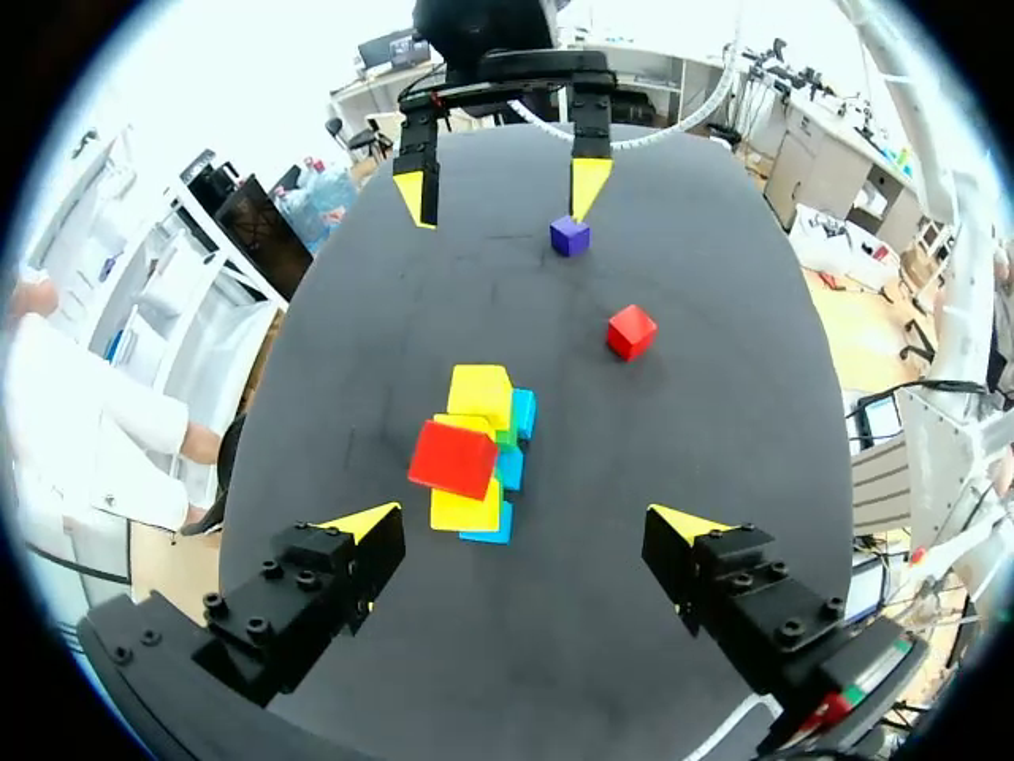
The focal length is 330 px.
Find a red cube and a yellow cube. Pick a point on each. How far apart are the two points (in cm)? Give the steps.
Red cube: pixel (631, 328), depth ≈ 26.0 cm
Yellow cube: pixel (480, 387), depth ≈ 19.0 cm
Difference in the image plane ≈ 12.3 cm
Depth difference = 26.0 − 19.0 = 7.0 cm
Distance = √(difference in the image plane² + depth difference²) = √(12.3² + 7.0²) = 14.2 cm
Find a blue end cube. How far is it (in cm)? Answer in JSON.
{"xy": [501, 538], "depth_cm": 21.2}
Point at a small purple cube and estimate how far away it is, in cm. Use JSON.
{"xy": [567, 237], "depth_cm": 31.2}
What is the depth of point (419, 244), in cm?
38.1
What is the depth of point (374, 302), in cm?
35.0
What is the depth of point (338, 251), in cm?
40.7
